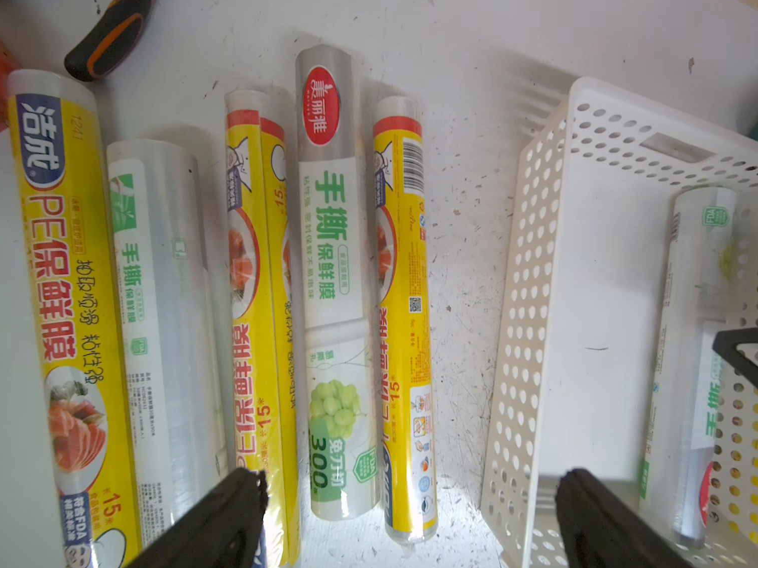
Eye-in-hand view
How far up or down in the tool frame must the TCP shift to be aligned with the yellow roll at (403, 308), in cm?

3.1 centimeters down.

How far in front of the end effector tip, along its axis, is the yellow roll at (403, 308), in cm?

Roughly 15.3 centimeters.

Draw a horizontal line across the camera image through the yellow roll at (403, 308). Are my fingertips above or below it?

Below.

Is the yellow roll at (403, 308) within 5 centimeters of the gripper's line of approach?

Yes.

